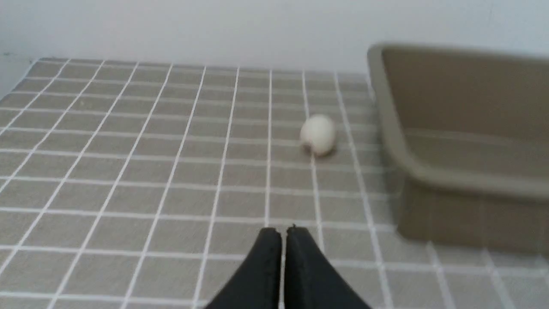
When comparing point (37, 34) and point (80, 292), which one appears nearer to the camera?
point (80, 292)

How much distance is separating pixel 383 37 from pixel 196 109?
0.941 ft

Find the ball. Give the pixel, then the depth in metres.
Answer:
(317,134), 0.413 metres

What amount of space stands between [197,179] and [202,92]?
0.170 meters

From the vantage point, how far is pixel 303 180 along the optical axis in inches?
15.34

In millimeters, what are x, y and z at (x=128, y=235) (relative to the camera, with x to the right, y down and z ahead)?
(-117, 61, 309)

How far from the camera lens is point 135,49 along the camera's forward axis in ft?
1.790

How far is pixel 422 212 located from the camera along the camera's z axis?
311 mm

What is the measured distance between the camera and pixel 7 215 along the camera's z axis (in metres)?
0.311

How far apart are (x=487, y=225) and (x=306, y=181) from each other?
6.37 inches

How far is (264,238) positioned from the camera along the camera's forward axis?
4.15 inches

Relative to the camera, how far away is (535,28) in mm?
555

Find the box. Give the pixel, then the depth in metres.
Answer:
(392, 128), 0.308 metres

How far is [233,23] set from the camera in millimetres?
529

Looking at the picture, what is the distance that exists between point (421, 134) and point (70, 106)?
0.411 metres

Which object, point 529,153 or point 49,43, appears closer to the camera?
point 529,153

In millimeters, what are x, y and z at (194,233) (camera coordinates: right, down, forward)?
(-68, 61, 319)

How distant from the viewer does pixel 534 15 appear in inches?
21.29
